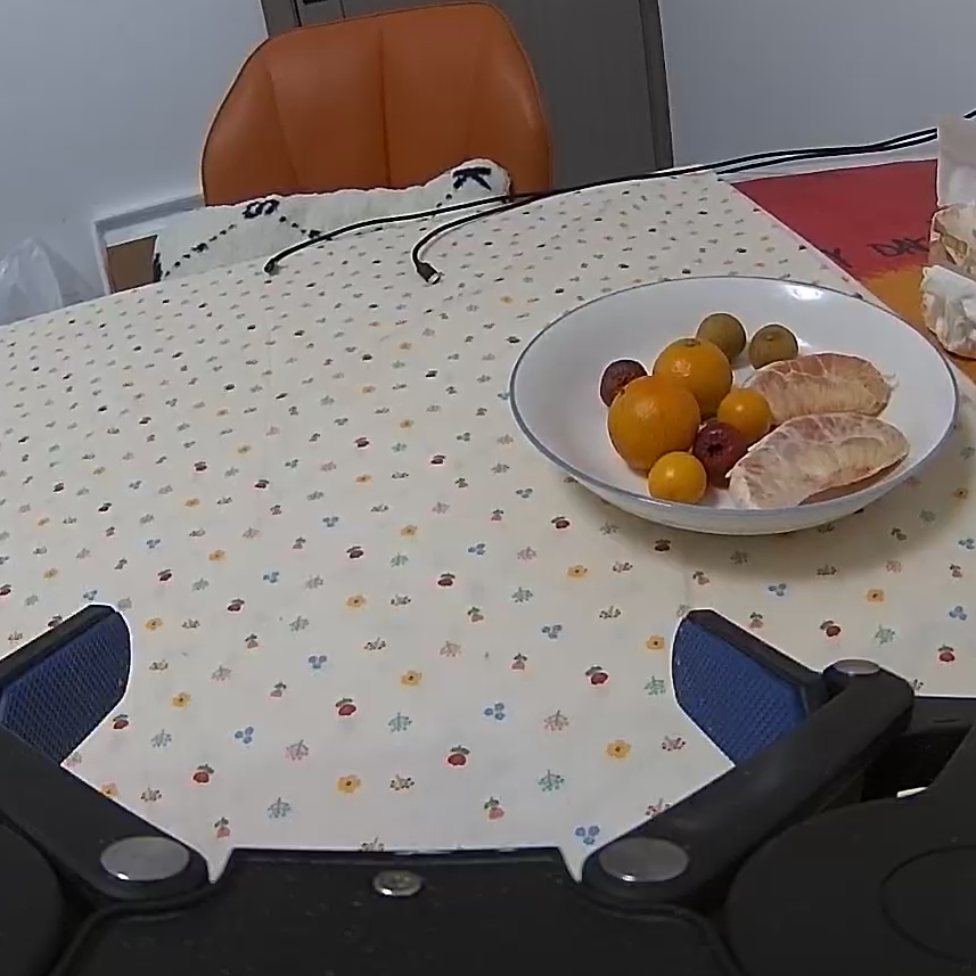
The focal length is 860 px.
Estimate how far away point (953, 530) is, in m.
0.30
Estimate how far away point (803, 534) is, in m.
0.32
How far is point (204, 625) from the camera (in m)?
0.34
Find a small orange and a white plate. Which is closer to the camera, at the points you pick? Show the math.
Small orange: pixel (654, 416), depth: about 35.4 cm
White plate: pixel (558, 411), depth: about 39.8 cm
Comparison: 35.4 < 39.8
Closer to the camera: small orange
